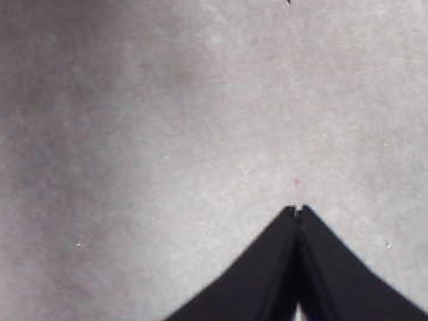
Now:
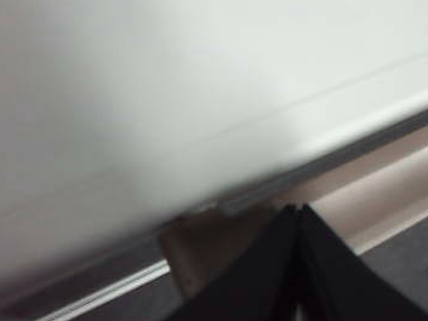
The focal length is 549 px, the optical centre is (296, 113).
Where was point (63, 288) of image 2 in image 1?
out of view
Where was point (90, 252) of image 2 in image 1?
out of view
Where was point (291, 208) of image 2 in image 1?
on the gripper
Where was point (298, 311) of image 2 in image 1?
on the gripper
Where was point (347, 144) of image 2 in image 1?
out of view
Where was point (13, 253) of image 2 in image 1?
out of view
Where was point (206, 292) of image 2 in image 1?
on the gripper
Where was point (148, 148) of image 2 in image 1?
out of view
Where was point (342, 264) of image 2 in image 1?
on the gripper
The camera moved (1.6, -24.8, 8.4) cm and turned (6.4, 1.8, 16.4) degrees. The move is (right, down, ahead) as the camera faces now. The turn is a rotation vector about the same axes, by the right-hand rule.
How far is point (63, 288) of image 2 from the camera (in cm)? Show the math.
Match in image 1: out of view, so can't triangulate
Depth ≈ 14.3 cm
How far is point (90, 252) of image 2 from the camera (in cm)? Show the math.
Match in image 1: out of view, so can't triangulate
Depth ≈ 11.5 cm
